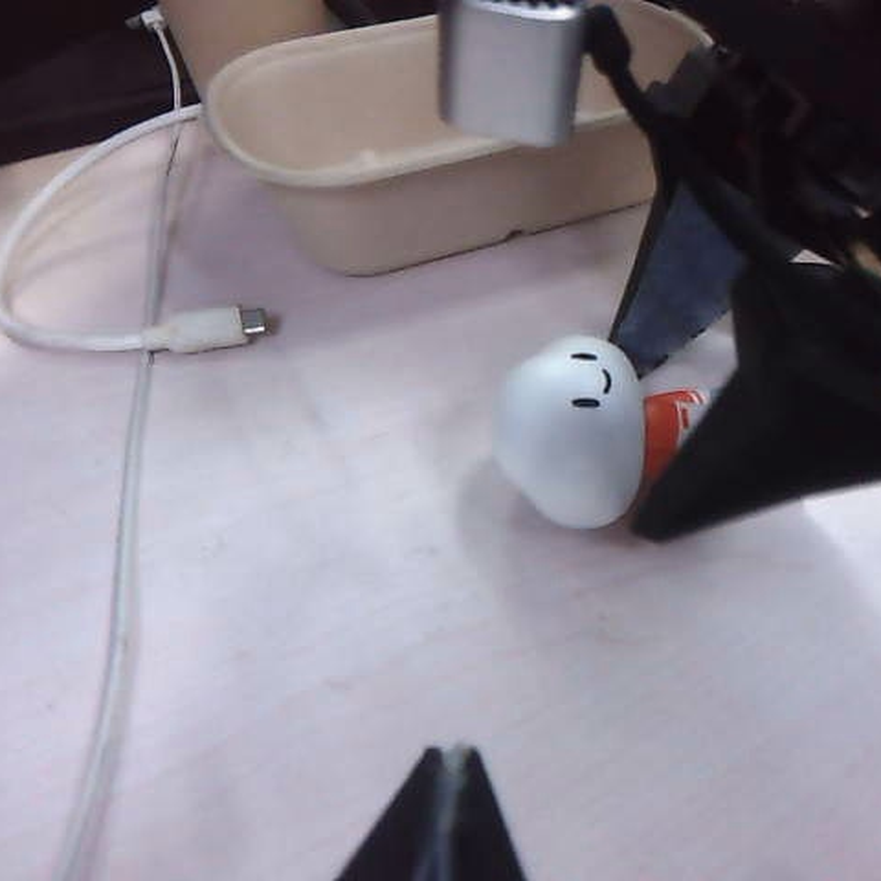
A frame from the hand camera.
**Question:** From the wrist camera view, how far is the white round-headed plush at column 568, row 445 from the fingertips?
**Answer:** Looks like 11.1 centimetres.

